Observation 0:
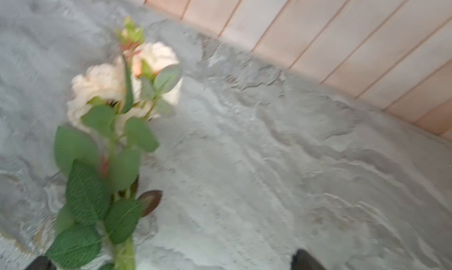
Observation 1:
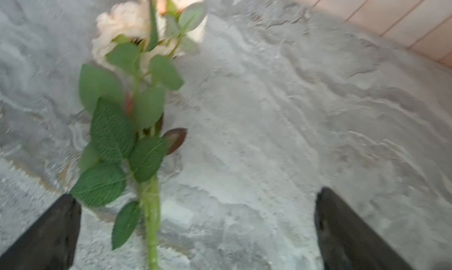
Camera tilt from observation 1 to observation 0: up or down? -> Up
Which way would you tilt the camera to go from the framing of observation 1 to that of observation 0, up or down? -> Up
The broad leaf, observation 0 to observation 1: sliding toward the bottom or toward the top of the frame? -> Toward the top
